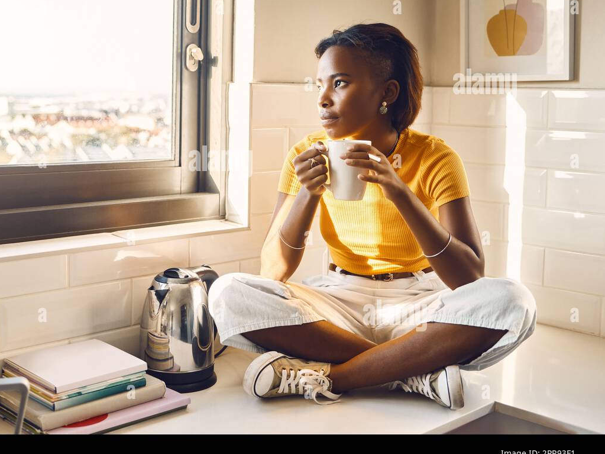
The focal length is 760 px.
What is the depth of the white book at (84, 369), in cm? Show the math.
Edges: (4, 360), (147, 367)
Actual span ≈ 29.8 cm
Span in pixels = √((147 − 4)² + (367 − 360)²) = 143 px
Distance from the camera = focal length × actual span / span in pixels = 760 × 29.8 / 143 = 158.4 cm
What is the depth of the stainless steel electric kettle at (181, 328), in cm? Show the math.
Edges: (175, 267), (185, 393)
Actual span ≈ 28.2 cm
Span in pixels = √((185 − 175)² + (393 − 267)²) = 126 px
Distance from the camera = focal length × actual span / span in pixels = 760 × 28.2 / 126 = 170.1 cm
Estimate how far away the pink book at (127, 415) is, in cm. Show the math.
Edges: (59, 434), (183, 393)
Actual span ≈ 26.0 cm
Span in pixels = √((183 − 59)² + (434 − 393)²) = 131 px
Distance from the camera = focal length × actual span / span in pixels = 760 × 26.0 / 131 = 150.8 cm
